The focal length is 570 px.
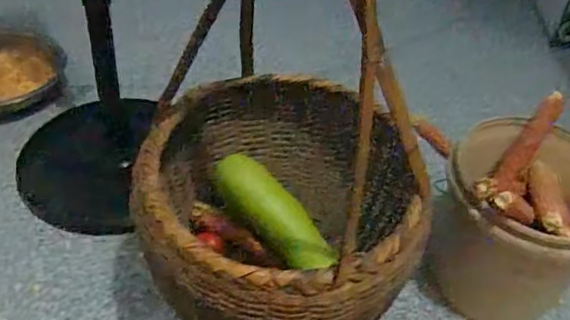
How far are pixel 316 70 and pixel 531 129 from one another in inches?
14.22

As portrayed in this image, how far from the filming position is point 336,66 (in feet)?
2.725

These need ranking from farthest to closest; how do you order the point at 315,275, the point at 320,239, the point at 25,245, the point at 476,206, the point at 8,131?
the point at 8,131 → the point at 25,245 → the point at 320,239 → the point at 476,206 → the point at 315,275

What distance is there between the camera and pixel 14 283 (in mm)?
891

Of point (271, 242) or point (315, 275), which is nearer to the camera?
point (315, 275)

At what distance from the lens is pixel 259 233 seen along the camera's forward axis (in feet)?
2.812

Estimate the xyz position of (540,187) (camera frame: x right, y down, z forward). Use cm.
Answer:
(42.1, 4.5, 92.0)

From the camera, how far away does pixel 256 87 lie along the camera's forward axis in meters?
0.864

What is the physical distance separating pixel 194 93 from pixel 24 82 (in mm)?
509

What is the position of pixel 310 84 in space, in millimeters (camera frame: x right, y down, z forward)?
(39, -113, 857)

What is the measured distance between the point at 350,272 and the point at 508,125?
44.2cm

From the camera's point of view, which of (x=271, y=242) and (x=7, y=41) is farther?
(x=7, y=41)

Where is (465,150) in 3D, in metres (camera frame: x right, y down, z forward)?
(0.296, -0.015, 0.922)

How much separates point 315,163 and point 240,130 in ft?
0.453

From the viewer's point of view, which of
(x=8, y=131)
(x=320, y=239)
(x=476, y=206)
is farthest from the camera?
(x=8, y=131)

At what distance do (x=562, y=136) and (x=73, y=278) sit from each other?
807mm

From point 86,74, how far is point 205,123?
0.430 m

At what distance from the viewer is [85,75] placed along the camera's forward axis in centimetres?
119.6

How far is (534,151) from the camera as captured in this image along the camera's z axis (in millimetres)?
907

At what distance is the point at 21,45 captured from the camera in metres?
1.161

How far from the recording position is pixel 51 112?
3.883 feet

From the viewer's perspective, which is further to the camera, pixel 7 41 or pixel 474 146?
pixel 7 41

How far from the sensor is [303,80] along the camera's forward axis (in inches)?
33.61
